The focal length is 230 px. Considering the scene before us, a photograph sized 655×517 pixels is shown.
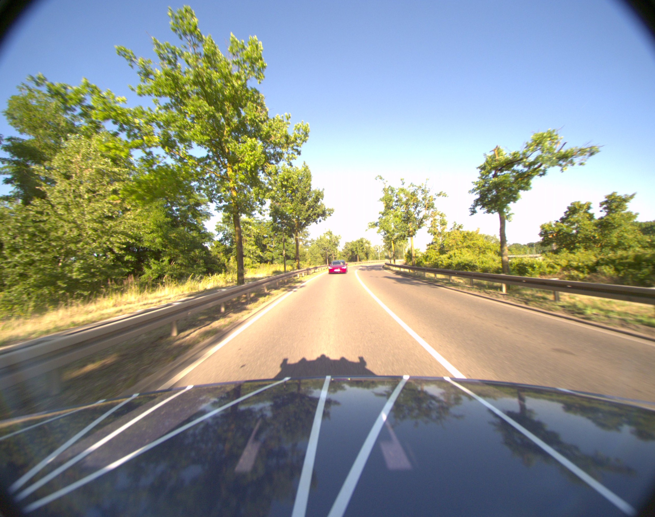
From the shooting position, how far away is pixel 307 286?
560 inches

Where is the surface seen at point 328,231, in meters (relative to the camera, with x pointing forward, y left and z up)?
(45.92, 0.08, 5.89)

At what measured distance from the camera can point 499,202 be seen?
29.5 feet

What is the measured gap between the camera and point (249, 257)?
3621 centimetres

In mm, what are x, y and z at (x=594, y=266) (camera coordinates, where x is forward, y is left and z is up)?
(9281, -10722, -223)

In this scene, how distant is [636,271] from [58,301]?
2129cm

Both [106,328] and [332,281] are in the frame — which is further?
[332,281]

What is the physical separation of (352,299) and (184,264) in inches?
567

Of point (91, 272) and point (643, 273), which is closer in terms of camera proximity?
point (643, 273)

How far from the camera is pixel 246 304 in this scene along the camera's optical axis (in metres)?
8.41

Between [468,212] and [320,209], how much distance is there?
45.2 ft

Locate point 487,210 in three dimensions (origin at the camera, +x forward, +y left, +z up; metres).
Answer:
(9.00, -6.21, 1.96)

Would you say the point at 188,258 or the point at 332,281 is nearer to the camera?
the point at 332,281

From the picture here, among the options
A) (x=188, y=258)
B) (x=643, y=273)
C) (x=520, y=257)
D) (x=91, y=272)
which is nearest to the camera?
(x=643, y=273)

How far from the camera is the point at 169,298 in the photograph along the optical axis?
11233 millimetres

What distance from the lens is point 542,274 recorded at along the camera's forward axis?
1107 centimetres

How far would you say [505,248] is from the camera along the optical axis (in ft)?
29.5

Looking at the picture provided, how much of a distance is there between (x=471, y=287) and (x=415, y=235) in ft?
36.1

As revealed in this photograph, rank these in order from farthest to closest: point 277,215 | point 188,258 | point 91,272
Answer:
1. point 277,215
2. point 188,258
3. point 91,272

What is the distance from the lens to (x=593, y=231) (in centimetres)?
1373

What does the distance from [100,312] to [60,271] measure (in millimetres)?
2678

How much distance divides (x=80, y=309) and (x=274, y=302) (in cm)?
717

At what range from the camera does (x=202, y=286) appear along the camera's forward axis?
15.2 metres
